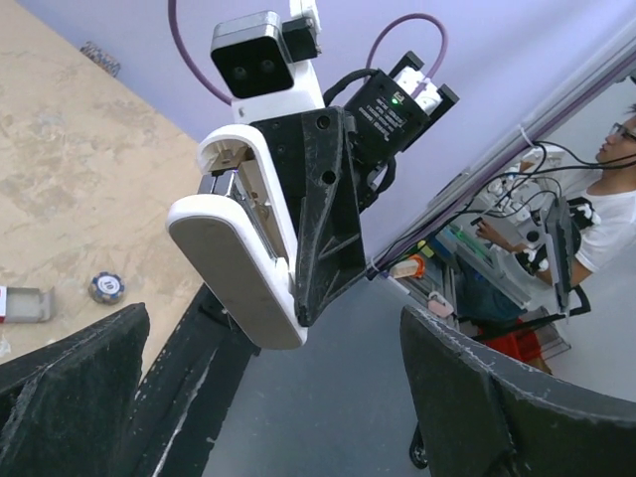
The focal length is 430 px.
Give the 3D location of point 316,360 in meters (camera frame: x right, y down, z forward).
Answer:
(-0.004, 0.199, 0.695)

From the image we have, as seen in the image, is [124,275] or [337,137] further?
[124,275]

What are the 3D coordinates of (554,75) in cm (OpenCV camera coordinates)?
(40.5, -28.1, 75.1)

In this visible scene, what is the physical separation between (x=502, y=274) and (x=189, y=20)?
118.3 cm

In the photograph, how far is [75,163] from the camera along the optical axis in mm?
632

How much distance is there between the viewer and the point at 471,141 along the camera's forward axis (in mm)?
832

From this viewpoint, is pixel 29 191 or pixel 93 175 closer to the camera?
pixel 29 191

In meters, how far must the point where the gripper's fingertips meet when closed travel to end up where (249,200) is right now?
0.054

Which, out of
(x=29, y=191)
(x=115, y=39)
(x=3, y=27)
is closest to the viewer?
(x=29, y=191)

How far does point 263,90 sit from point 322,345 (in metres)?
0.540

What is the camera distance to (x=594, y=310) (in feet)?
9.127

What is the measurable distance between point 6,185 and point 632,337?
3.079m

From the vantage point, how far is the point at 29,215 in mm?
530

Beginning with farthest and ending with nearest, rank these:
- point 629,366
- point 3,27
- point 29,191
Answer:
1. point 629,366
2. point 3,27
3. point 29,191

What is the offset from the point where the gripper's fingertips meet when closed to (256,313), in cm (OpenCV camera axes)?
(-1.2, 0.7, 3.9)

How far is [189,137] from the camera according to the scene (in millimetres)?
866

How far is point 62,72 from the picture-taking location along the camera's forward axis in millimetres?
740

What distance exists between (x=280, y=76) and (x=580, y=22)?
0.682m

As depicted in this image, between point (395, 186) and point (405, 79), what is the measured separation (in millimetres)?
562

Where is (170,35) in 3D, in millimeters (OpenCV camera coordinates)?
(-280, -383, 791)

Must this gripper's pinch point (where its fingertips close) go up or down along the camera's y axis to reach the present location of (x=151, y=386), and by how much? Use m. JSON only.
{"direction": "down", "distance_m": 0.151}

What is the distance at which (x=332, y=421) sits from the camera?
2.095ft

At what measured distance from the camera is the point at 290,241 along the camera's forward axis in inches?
7.91

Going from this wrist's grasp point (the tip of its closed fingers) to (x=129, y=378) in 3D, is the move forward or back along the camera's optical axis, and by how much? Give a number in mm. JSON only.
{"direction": "back", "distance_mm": 21}

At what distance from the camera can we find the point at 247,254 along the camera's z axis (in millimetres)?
155

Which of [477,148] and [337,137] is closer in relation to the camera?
[337,137]

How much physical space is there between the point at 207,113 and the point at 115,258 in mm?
406
